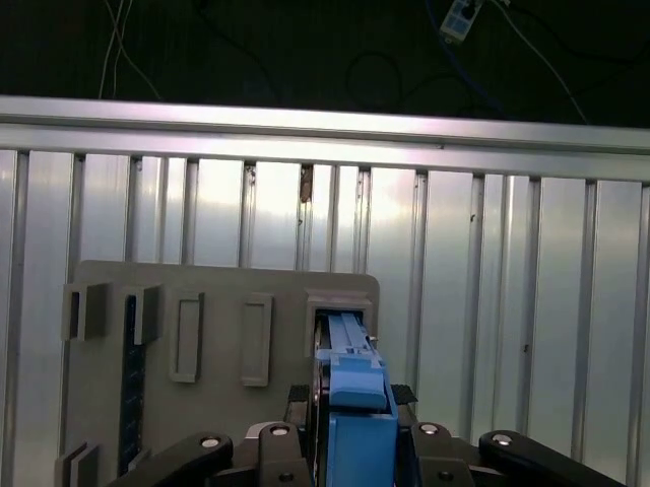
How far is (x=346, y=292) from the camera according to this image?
0.267 meters

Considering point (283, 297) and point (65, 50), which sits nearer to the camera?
point (283, 297)

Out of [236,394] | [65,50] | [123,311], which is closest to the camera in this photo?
[123,311]

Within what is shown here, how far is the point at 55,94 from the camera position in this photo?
1.114 m

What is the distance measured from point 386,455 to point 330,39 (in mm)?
1173

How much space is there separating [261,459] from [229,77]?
3.829 feet

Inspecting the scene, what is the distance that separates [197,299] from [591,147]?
28.8cm

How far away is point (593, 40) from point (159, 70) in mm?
1214

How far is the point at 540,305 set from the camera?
0.280 meters

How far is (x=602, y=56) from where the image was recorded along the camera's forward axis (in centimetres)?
111.7

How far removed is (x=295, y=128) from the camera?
0.278 meters

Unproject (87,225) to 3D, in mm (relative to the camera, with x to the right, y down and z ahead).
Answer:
(-164, -16, 279)

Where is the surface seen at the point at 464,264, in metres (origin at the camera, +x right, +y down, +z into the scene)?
(0.099, 0.011, 0.280)

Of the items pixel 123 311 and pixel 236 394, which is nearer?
pixel 123 311

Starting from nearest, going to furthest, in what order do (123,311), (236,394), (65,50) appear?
1. (123,311)
2. (236,394)
3. (65,50)

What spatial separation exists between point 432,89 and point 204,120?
97.7 centimetres

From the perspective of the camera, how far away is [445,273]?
280mm

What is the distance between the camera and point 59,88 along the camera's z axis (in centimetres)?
111.4

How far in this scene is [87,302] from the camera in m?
0.250

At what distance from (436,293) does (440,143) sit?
0.347ft

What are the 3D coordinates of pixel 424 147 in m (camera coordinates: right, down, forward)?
(0.071, -0.070, 0.281)

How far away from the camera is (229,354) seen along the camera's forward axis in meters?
0.269

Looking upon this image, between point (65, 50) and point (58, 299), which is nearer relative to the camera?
point (58, 299)
